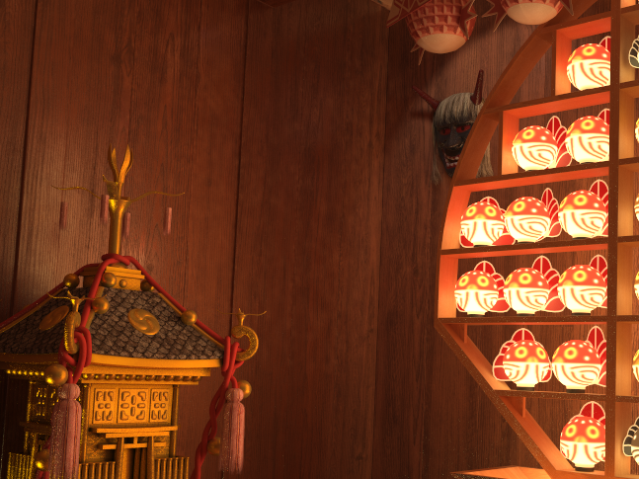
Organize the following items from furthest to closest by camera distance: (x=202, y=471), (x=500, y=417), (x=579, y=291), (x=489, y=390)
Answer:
(x=500, y=417) > (x=202, y=471) > (x=489, y=390) > (x=579, y=291)

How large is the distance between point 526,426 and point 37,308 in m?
1.43

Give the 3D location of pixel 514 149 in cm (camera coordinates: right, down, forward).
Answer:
(60, -28, 266)

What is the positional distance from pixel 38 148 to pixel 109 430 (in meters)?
0.92

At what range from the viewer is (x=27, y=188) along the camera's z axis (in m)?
2.66

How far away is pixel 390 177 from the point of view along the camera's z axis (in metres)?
3.83

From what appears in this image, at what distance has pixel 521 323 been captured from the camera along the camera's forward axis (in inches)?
102

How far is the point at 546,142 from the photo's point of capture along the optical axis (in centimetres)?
261

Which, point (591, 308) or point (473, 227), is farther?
point (473, 227)

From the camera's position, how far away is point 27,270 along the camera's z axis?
264 cm

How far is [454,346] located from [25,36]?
1.59m

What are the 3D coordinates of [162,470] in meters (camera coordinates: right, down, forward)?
(-0.42, 0.62, 2.36)

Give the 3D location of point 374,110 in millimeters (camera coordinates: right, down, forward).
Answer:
(244, -563, 3842)

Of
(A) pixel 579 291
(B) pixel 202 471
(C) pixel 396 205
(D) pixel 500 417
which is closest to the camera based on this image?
(A) pixel 579 291

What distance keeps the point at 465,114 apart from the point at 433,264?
62cm

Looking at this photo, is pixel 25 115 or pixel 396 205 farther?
pixel 396 205

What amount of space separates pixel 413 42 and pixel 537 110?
50.5 inches

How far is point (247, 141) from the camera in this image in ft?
10.8

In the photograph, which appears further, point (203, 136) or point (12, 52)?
point (203, 136)

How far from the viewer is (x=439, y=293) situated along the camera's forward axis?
109 inches

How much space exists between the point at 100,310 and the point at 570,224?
4.31 feet

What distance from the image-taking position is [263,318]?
329 cm

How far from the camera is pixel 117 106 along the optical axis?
2913 millimetres
